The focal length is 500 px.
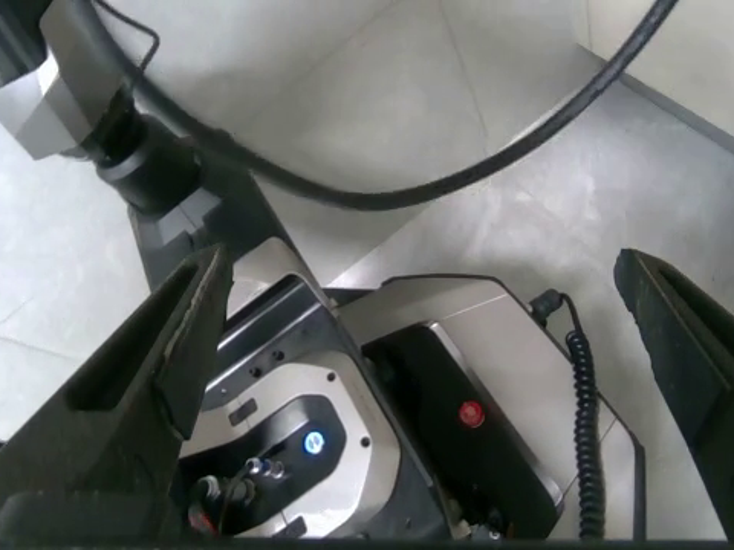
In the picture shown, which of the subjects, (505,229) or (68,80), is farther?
(505,229)

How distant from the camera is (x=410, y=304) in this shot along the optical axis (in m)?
0.67

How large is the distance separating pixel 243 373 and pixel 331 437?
108 mm

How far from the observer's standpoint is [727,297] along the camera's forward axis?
2.239ft

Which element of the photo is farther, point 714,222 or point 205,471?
point 714,222

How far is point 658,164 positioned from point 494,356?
1.543ft

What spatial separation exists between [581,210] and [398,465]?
61.6 centimetres

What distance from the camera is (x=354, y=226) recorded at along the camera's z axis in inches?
36.09

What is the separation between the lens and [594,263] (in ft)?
2.61

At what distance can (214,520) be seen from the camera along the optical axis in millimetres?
406

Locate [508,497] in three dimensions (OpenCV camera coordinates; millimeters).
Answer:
(163, 255, 564)

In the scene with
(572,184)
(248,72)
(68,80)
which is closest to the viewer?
(68,80)

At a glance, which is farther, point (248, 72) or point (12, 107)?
point (248, 72)

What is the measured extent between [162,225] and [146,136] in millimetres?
97

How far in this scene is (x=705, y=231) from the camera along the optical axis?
724 millimetres

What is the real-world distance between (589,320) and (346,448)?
0.52 m

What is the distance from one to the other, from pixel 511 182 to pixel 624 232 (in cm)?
23.3

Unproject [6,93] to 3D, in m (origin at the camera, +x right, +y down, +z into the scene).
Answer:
(-0.273, -0.138, 0.390)

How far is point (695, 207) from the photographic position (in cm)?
74.4

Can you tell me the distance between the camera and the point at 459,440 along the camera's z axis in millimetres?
599

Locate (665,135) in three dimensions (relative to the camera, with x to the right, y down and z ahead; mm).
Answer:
(499, -234, 802)

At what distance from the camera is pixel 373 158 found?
80.2 cm

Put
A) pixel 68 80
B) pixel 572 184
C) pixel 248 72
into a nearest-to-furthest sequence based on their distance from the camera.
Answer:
pixel 68 80, pixel 248 72, pixel 572 184
